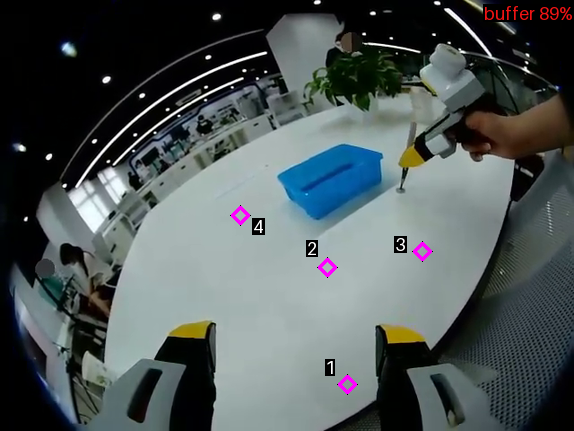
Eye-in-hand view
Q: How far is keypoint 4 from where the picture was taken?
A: Maybe 40.1 cm.
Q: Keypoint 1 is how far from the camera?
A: 12.9 cm, roughly.
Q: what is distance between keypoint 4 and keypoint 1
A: Approximately 36.8 cm.
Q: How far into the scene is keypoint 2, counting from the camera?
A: I'd say 23.3 cm.
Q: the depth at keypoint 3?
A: 19.7 cm from the camera.
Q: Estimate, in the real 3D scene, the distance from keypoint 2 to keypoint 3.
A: About 12.3 cm.
